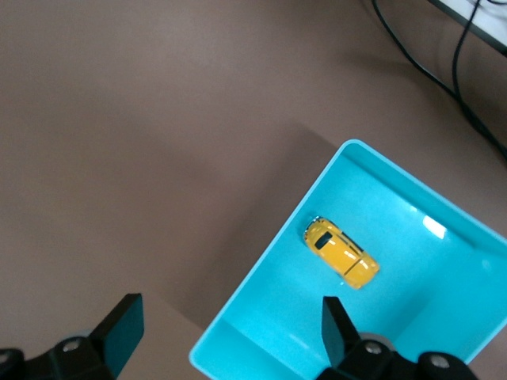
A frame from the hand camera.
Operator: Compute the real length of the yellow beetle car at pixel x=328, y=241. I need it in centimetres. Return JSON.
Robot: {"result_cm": 10.5}
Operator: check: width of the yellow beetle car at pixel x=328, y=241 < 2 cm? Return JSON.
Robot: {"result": false}
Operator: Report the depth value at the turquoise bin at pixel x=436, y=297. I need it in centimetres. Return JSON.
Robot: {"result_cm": 38.4}
